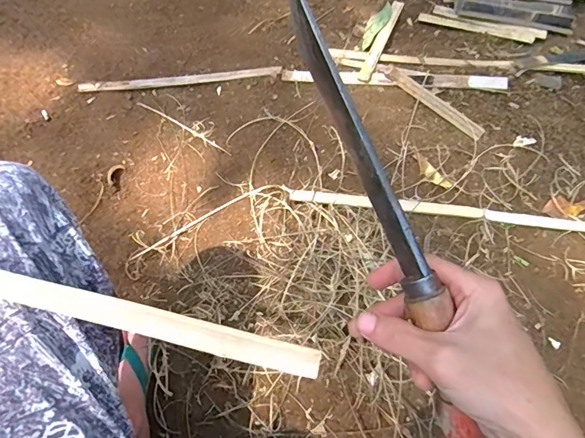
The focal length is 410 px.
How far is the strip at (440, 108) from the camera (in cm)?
89.5
